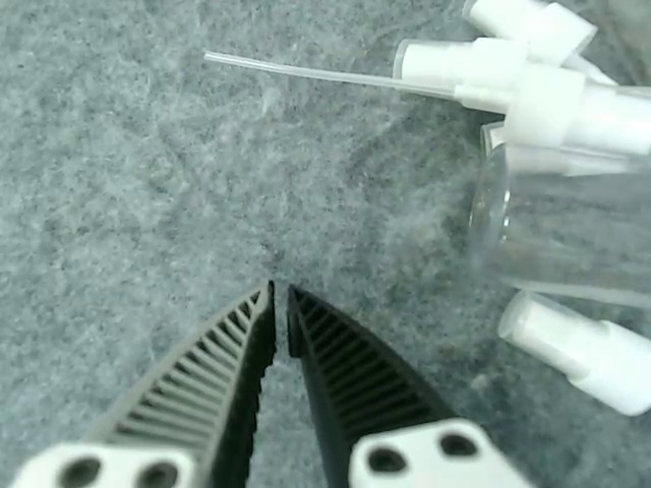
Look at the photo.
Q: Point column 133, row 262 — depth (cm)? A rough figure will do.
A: About 15 centimeters.
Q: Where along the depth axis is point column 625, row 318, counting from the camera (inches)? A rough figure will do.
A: Somewhere near 5 inches.
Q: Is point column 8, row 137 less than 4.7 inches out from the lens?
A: No.
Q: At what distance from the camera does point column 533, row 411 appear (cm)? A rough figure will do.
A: 14 centimeters, roughly.
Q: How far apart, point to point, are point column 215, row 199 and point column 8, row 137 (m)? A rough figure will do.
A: My estimate is 0.08 meters.
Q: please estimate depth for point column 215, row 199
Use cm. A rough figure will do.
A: The depth is 16 centimeters.
